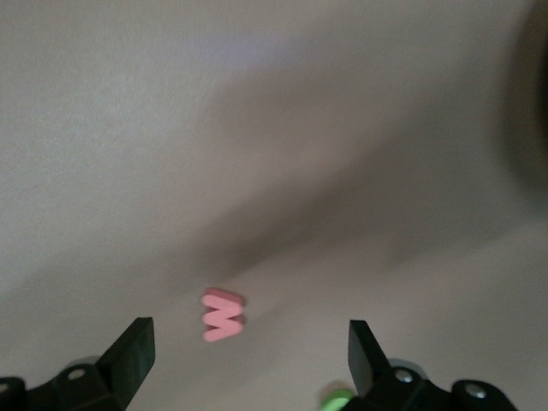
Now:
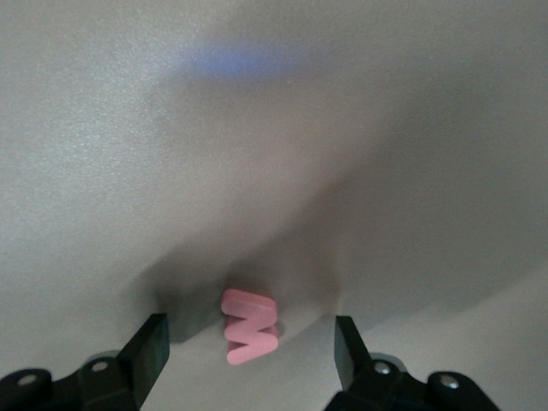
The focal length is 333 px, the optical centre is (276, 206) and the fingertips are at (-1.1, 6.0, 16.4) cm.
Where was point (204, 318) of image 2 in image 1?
[188, 307]
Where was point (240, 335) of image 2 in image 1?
[215, 321]
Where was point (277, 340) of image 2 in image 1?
[242, 325]
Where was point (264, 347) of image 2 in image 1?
[232, 330]
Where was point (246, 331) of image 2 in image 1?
[219, 318]
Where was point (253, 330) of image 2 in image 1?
[226, 318]
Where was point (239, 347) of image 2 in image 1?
[213, 329]
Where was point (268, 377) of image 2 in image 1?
[234, 352]
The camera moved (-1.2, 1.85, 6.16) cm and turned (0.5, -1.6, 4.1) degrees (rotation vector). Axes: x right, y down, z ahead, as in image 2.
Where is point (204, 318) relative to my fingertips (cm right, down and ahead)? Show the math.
Match in image 1: (188, 307)
Lens distortion: small
Corrected for the turn = (188, 307) rotated by (-0.5, 1.6, -4.1) degrees = (205, 315)
Disparity in y = 315 - 318 = -3 px, too small to triangulate
Estimated depth ≈ 15.3 cm
Right of the camera = (x - centre x) * depth / focal length = (204 - 276) * 15.3 / 333 = -3.3 cm
Down from the camera = (y - centre y) * depth / focal length = (318 - 206) * 15.3 / 333 = 5.1 cm
From the fingertips = (right, down, depth) - fingertips = (-3.3, 5.1, 15.3) - (-1.1, 6.0, 16.4) = (-2.2, -0.9, -1.1) cm
Is that point where the fingertips would close? maybe
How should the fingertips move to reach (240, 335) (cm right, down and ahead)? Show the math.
Match in image 1: (215, 321)
Lens distortion: small
Corrected for the turn = (215, 321) rotated by (-0.5, 1.6, -4.1) degrees = (233, 327)
Disparity in y = 327 - 335 = -8 px, too small to triangulate
Estimated depth ≈ 14.8 cm
Right of the camera = (x - centre x) * depth / focal length = (240 - 276) * 14.8 / 333 = -1.6 cm
Down from the camera = (y - centre y) * depth / focal length = (335 - 206) * 14.8 / 333 = 5.7 cm
From the fingertips = (right, down, depth) - fingertips = (-1.6, 5.7, 14.8) - (-1.1, 6.0, 16.4) = (-0.5, -0.3, -1.6) cm
Is that point where the fingertips would close? yes
